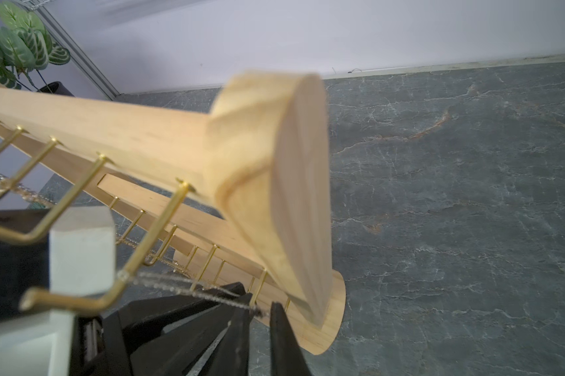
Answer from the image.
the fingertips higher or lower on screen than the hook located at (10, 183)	Lower.
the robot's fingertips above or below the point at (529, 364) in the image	Above.
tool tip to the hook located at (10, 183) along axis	2 cm.
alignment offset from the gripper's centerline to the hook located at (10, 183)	10 cm to the left and 5 cm up.
